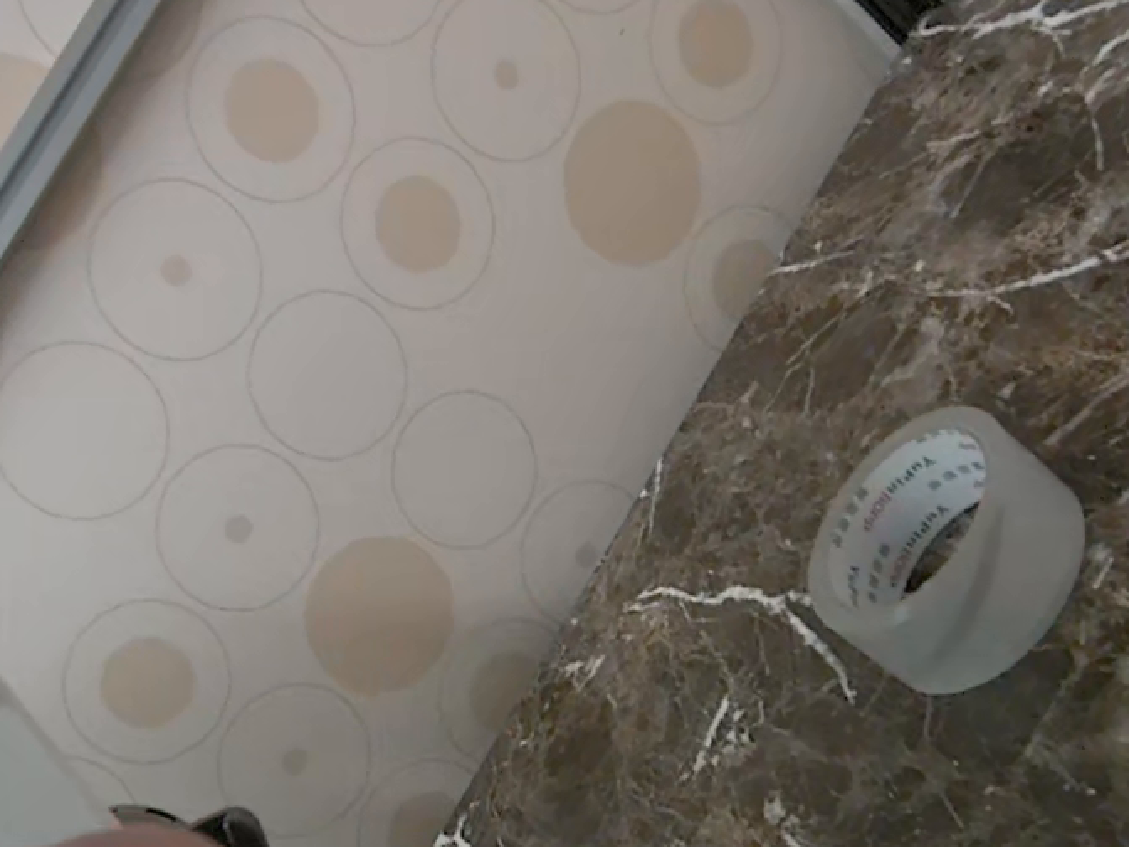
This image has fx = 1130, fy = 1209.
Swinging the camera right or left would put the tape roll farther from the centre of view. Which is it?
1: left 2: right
1
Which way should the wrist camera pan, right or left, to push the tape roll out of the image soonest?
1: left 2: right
1
